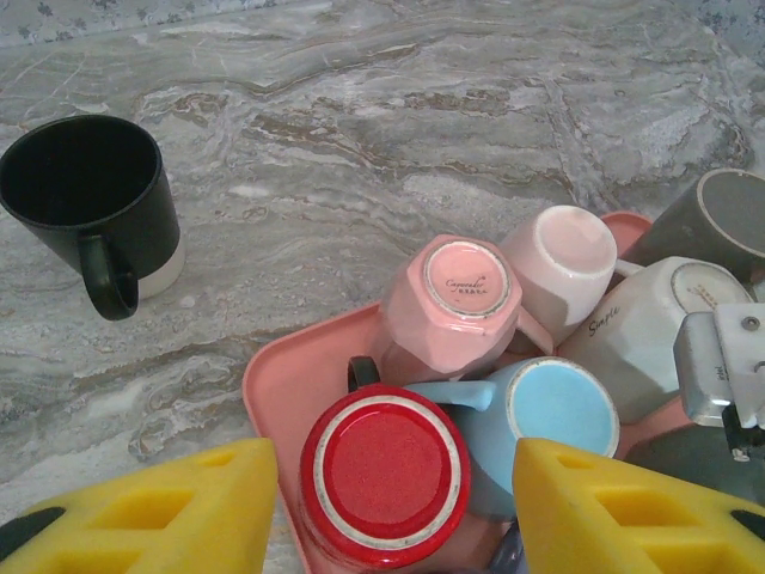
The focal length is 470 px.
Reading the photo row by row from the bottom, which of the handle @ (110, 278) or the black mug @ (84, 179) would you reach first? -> the handle
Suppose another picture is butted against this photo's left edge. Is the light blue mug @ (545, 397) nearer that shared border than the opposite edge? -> no
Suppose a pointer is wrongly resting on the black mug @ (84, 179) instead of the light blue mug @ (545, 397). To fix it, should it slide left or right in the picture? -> right
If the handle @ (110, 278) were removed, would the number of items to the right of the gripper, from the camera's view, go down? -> no
